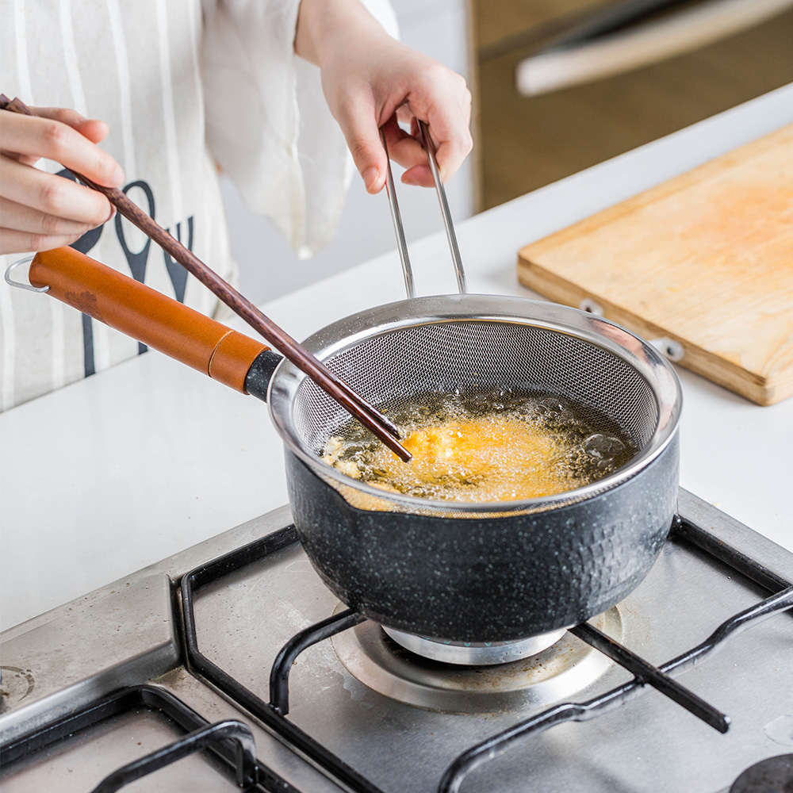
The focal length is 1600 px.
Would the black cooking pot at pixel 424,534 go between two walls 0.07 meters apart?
Nope
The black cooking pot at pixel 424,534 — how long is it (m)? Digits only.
0.340
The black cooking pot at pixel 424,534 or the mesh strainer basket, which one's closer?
black cooking pot
